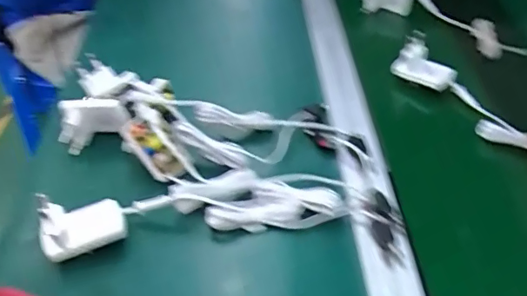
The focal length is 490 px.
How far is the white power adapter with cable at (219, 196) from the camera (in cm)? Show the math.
Opposite edges: (39, 218), (400, 216)
Actual size ≈ 29.8 cm
Size in pixels = sqrt((400 - 39)^2 + (218 - 216)^2) = 361 px
Depth = focal length * actual size / size in pixels = 490 * 29.8 / 361 = 40.4 cm
